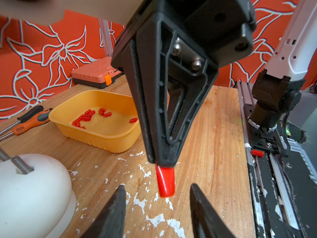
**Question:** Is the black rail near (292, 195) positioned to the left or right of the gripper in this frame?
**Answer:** right

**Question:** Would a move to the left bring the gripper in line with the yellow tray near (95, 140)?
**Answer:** yep

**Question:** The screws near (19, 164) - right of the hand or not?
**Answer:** nope

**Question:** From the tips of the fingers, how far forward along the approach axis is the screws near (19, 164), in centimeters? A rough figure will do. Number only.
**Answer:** 6

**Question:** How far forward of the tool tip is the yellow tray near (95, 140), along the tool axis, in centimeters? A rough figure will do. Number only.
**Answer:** 19

